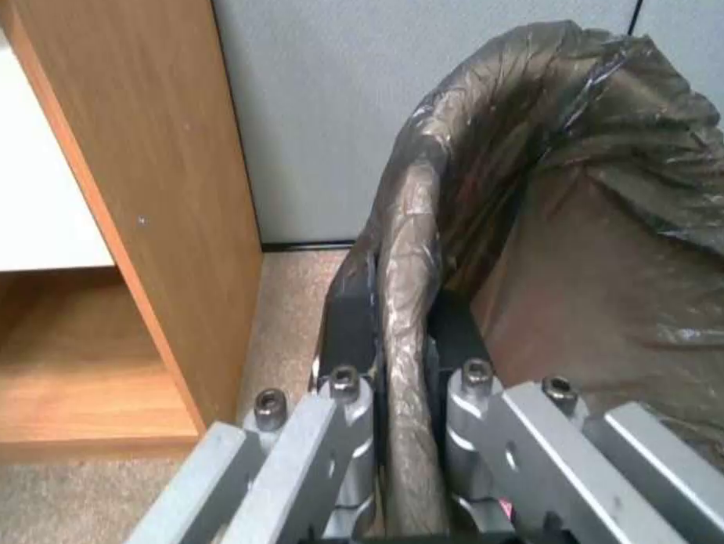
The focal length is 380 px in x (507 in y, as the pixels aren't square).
As for point (249, 262) and point (138, 451), the farther away is point (249, 262).
Measured from the camera, point (68, 214) is 0.246 m away.
Point (616, 176) sits 0.187 m from the camera.
The estimated distance from point (677, 204) to point (105, 426) is 0.519 m.
Point (258, 168) sits 0.584 m from the camera.
Between point (677, 204) and point (105, 426), the object deeper in the scene is point (105, 426).
